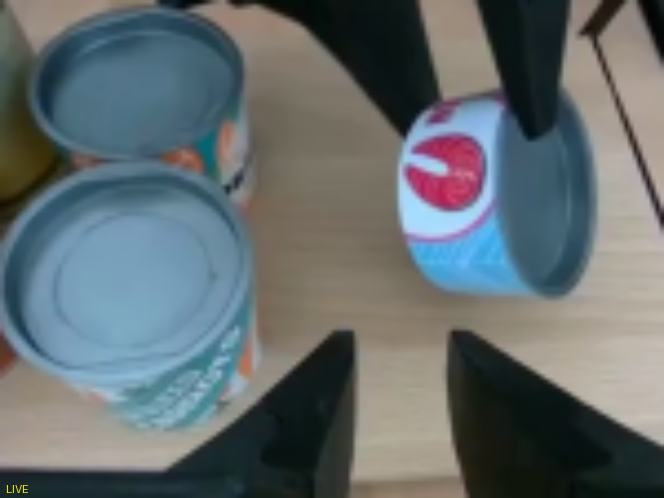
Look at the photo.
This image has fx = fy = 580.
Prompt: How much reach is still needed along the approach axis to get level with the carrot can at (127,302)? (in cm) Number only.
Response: 4.0

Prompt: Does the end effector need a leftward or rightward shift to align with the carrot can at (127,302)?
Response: left

